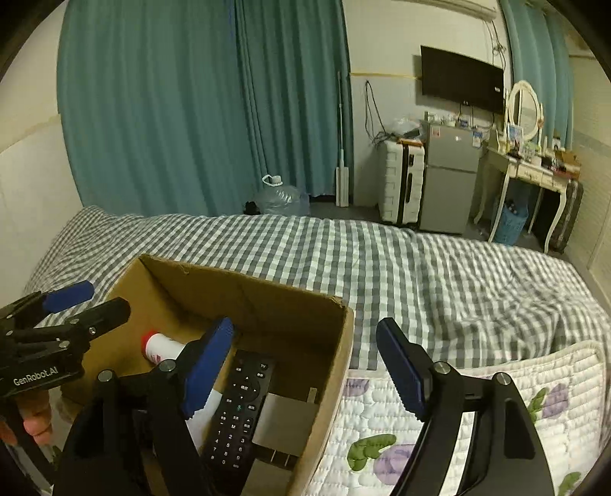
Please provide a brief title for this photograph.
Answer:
Robotic Grippers in a Bedroom
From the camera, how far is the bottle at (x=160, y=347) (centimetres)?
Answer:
Roughly 19.6cm
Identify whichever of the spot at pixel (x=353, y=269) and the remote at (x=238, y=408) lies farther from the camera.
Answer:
The spot at pixel (x=353, y=269)
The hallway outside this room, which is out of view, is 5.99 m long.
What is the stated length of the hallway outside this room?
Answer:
The hallway is stated to be 5.99 m long.
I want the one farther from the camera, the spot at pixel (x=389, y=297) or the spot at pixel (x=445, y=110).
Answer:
The spot at pixel (x=445, y=110)
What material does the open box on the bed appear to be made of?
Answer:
Brown cardboard
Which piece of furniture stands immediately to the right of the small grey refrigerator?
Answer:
A white dressing table
